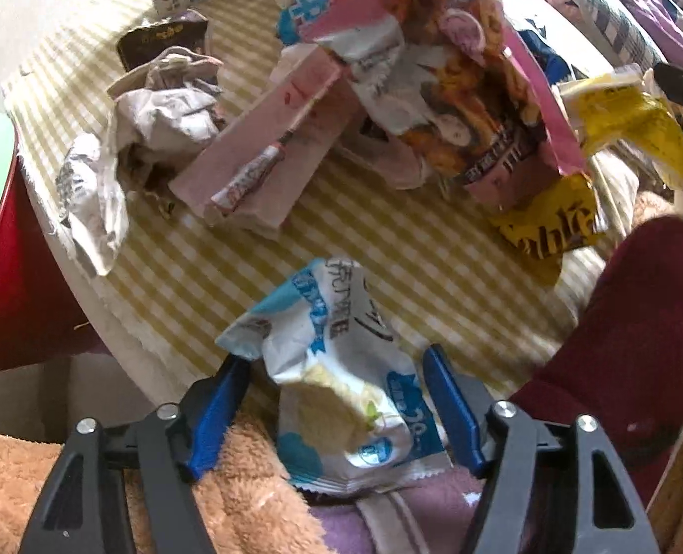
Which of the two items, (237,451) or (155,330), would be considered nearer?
(237,451)

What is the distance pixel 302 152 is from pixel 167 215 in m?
0.064

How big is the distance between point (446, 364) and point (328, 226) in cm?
7.0

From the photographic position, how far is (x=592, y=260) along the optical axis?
0.455 ft

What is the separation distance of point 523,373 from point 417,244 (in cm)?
8.3

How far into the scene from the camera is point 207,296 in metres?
0.113

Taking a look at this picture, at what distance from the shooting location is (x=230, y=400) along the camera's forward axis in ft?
0.298

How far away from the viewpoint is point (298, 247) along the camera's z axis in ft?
0.393

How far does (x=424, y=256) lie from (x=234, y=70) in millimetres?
137

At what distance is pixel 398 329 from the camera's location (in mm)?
119

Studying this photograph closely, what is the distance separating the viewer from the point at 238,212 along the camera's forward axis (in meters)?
0.106

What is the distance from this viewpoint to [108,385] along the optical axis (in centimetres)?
10.4

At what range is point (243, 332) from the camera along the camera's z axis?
0.322 feet

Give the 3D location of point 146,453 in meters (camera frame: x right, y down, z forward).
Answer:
(-0.047, 0.043, 0.053)

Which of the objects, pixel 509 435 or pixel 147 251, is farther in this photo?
pixel 147 251

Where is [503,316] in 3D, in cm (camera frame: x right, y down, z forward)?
(7.5, 1.9, 12.6)

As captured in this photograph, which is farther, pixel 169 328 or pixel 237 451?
pixel 169 328
